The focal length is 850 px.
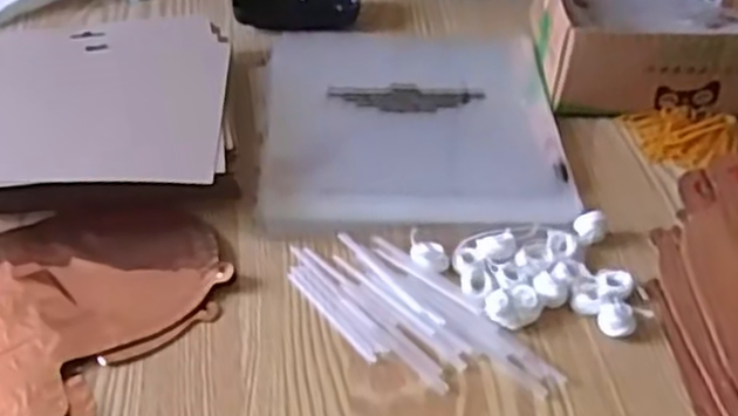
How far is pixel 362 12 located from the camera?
2.477 feet

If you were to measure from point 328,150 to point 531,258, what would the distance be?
0.16m

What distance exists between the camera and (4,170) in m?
0.56

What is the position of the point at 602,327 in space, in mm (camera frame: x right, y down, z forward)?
(128, 68, 514)

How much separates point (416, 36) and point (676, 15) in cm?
19.6

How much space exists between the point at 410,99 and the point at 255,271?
205mm

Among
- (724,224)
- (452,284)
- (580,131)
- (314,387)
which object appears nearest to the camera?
(314,387)

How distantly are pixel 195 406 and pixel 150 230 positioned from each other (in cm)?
14.5

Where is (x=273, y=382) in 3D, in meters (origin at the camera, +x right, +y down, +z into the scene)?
(-0.054, 0.097, 0.475)

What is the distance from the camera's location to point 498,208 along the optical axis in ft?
1.92

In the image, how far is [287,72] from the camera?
67.9 centimetres

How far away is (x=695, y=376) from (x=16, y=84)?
0.48 m

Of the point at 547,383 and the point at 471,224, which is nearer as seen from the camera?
the point at 547,383

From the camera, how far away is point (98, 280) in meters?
0.51

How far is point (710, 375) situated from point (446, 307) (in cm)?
14.0

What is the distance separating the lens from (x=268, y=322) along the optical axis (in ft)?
1.66

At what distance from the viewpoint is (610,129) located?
0.65m

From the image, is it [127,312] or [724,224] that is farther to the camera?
[724,224]

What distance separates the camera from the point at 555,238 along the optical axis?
0.56m

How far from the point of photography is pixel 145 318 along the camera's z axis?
19.55 inches

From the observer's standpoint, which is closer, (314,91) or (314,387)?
(314,387)

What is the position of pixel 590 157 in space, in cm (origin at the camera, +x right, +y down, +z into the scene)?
(15.0, -3.5, 63.1)

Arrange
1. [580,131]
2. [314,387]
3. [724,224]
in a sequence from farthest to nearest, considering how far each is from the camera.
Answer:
[580,131] > [724,224] > [314,387]
